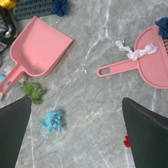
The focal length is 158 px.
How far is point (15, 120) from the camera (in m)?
0.115
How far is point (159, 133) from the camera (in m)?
0.075
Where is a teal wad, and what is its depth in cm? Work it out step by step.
Location: (52, 121)
Endpoints: (51, 110), (51, 132)
Span in pixels = 132 − 110 = 22 px
True span ≈ 4.6 cm
Distance from the camera = focal length × true span ÷ span in pixels = 158 × 4.6 ÷ 22 = 33.0 cm
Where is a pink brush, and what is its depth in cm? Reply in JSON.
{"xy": [157, 66], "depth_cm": 28.1}
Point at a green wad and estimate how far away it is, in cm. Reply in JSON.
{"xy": [33, 92], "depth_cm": 37.6}
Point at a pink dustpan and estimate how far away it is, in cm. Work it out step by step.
Location: (41, 48)
Endpoints: (6, 93), (53, 28)
Span in pixels = √((53 − 6)² + (93 − 28)²) = 80 px
True span ≈ 19.8 cm
Distance from the camera = focal length × true span ÷ span in pixels = 158 × 19.8 ÷ 80 = 39.1 cm
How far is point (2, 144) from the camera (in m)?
0.097
